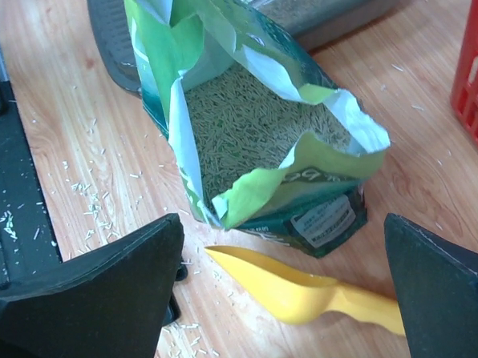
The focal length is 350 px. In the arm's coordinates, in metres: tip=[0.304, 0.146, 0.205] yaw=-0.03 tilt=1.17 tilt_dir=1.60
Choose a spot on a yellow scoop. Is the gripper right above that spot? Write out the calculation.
Yellow scoop: pixel (297, 294)
Going straight down, the gripper lands at: (269, 225)
Error right in the image ~ -0.005 m (measured parallel to the ground, though from here the point appears right of the landing spot)
Error up in the image ~ -0.031 m
Image right, in the arm's axes = (cos(yaw), sin(yaw)) = (cos(-0.03), sin(-0.03)) = (1.000, -0.030)
Image up, in the arm's axes = (-sin(yaw), cos(yaw)) = (0.030, 1.000)
Move = error right * image right + error up * image up = -0.005 * (1.000, -0.030) + (-0.031) * (0.030, 1.000) = (-0.006, -0.031) m
Target = tip + move = (0.304, 0.146) + (-0.006, -0.031) = (0.298, 0.115) m
Length of the move = sqrt((-0.006)**2 + (-0.031)**2) = 0.032 m
Lined up (within 0.02 m)? 0.032 >= 0.02, so no
